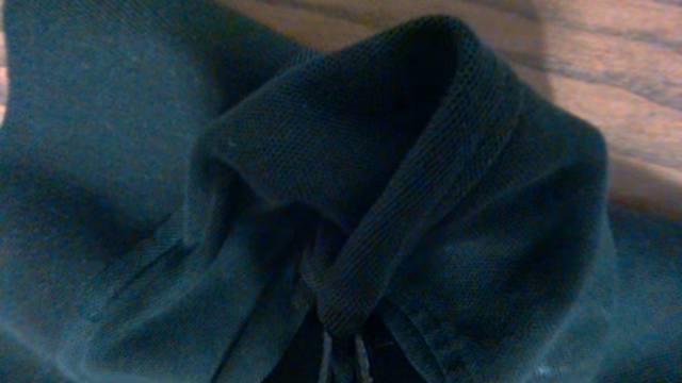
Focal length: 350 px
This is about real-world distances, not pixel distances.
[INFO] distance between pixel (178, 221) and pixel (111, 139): 3.2 centimetres
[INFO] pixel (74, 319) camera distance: 10.5 centimetres
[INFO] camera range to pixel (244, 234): 10.8 centimetres
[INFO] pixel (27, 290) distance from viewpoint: 10.7 centimetres
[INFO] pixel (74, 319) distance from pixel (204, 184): 6.0 centimetres
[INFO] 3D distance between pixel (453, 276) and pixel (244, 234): 6.4 centimetres
